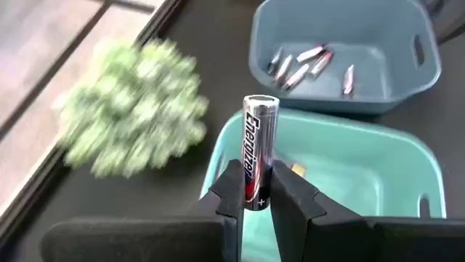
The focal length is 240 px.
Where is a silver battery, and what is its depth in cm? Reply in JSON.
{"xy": [259, 148], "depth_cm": 9.4}
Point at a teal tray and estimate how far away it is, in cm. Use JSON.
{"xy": [407, 171], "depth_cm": 25.0}
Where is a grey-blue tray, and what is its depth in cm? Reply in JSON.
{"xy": [407, 26], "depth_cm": 30.9}
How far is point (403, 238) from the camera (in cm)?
3.5
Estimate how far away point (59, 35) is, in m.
1.374
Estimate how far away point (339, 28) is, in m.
0.347
